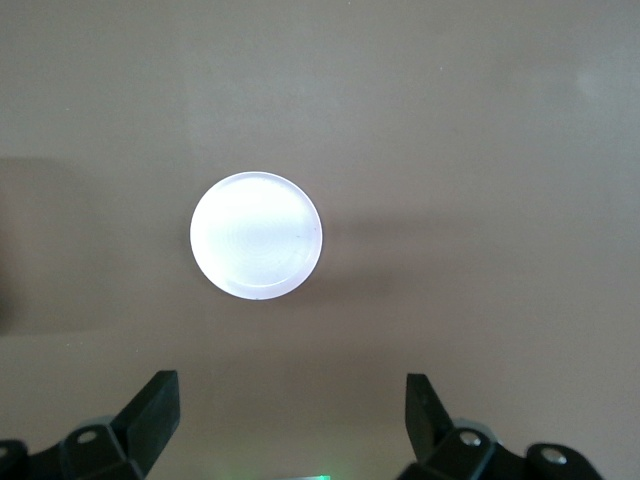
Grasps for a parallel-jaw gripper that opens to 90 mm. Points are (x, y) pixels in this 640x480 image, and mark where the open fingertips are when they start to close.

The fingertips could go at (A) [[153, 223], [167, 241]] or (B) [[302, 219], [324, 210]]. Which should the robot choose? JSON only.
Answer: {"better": "B", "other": "misses"}

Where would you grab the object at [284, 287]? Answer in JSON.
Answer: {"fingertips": [[197, 271], [220, 259]]}

